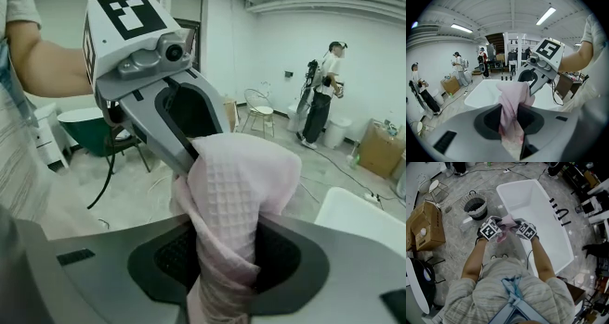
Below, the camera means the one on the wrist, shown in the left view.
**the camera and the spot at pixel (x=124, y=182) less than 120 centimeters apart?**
no

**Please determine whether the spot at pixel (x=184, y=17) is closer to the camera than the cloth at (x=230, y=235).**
no

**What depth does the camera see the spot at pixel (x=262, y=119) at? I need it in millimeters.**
2756 millimeters

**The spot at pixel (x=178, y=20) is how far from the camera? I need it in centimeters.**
188.0 centimeters

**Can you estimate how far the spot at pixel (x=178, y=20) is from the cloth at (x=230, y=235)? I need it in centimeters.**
328.3 centimeters

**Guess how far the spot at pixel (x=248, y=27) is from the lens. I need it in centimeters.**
232.7 centimeters

